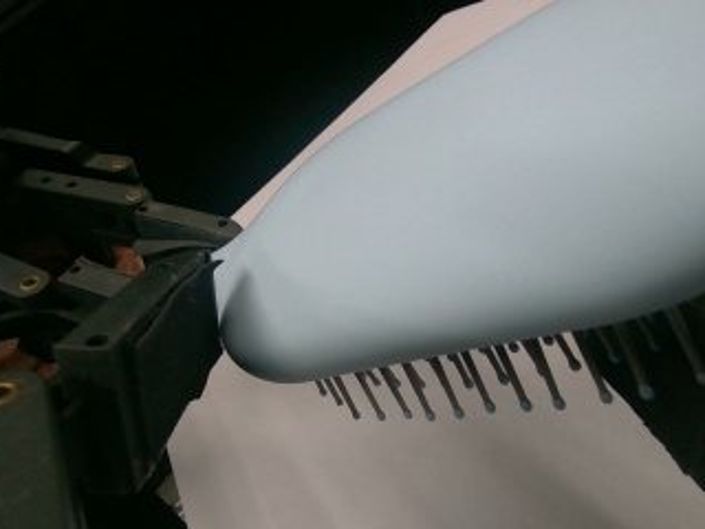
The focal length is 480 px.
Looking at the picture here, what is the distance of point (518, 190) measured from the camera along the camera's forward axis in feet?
0.22

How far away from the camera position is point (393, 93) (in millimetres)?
482

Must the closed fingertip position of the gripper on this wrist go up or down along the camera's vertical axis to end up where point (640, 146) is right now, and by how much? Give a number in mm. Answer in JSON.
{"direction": "up", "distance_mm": 21}

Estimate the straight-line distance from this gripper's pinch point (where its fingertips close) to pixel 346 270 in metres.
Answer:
0.03

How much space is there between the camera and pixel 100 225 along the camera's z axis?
0.16m

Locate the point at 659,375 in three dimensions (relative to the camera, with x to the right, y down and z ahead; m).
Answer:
(0.050, 0.018, 0.077)

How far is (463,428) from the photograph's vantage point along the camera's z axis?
0.558 feet

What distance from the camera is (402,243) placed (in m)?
0.08

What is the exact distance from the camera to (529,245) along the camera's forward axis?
0.216 ft

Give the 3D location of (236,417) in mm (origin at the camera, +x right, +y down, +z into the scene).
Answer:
(-61, 81, 255)

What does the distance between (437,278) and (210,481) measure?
20.5cm

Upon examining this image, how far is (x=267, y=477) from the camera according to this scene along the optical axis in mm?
210

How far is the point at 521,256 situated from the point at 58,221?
16.0 cm

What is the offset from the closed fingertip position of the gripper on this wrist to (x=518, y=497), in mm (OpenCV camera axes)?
(39, 64, 31)

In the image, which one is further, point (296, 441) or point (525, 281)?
point (296, 441)

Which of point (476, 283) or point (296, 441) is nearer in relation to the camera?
point (476, 283)

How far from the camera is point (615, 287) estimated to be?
0.06 meters

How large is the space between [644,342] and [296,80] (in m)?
1.14

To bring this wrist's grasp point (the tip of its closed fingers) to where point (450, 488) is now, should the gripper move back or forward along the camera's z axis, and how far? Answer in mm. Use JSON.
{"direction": "forward", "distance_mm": 45}

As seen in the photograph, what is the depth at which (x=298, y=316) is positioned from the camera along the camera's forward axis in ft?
0.29

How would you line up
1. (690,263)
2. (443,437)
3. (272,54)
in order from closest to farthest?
(690,263) < (443,437) < (272,54)

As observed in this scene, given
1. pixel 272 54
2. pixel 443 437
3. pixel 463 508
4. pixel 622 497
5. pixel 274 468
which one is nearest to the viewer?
pixel 622 497

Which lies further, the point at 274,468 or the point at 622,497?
the point at 274,468

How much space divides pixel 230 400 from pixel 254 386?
1.8cm

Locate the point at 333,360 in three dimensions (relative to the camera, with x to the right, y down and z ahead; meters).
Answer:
(-0.003, 0.017, 0.087)

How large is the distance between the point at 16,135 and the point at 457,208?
174mm

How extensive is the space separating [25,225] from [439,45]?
453 millimetres
